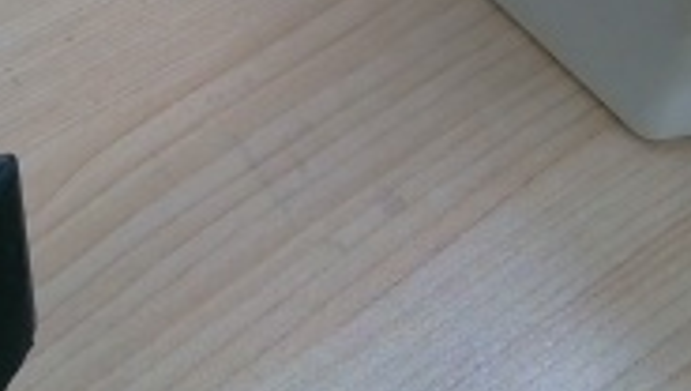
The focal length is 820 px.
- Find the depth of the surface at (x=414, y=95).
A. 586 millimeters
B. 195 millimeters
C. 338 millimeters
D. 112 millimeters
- B. 195 millimeters
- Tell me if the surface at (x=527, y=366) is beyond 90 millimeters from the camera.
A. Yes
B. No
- A. Yes
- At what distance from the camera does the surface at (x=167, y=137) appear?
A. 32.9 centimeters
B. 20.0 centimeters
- B. 20.0 centimeters
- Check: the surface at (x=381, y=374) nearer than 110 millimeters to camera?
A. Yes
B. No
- B. No
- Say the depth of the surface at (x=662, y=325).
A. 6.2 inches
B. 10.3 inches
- A. 6.2 inches
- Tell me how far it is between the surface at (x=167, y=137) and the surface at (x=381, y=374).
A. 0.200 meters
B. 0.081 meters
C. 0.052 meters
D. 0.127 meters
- B. 0.081 meters
